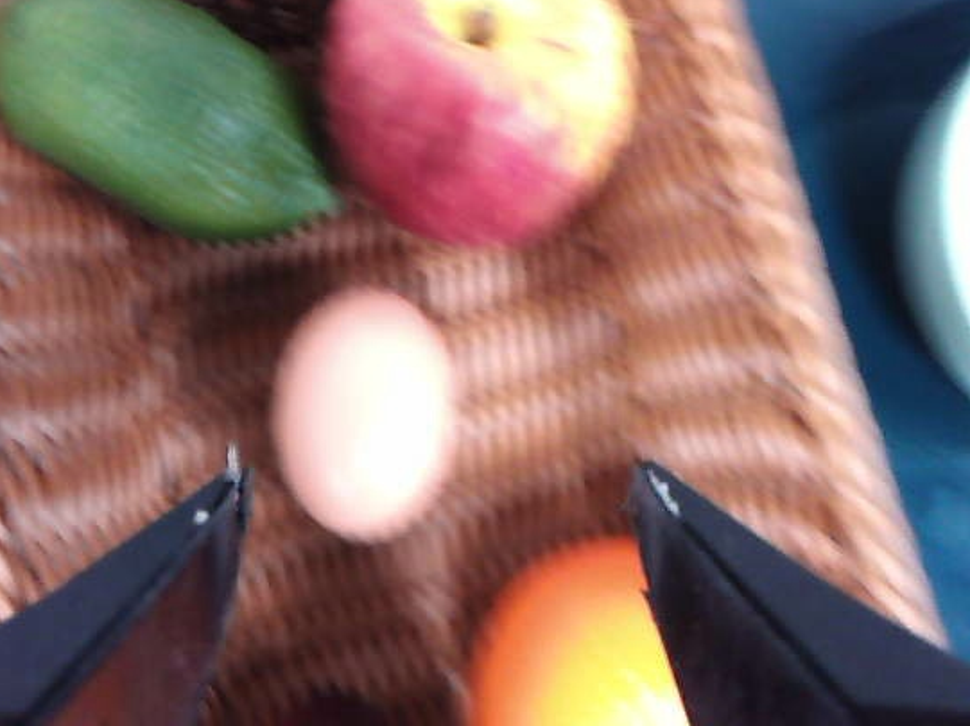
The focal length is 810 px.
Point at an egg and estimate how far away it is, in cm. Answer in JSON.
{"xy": [361, 407], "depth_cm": 18.9}
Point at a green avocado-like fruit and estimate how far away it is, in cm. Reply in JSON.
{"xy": [122, 81], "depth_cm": 17.9}
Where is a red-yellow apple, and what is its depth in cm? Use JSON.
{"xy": [481, 54], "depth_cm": 17.0}
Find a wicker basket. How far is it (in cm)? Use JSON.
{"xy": [94, 350], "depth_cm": 20.8}
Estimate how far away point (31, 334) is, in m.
0.192
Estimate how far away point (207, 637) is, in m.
0.107
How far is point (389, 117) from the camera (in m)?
0.174
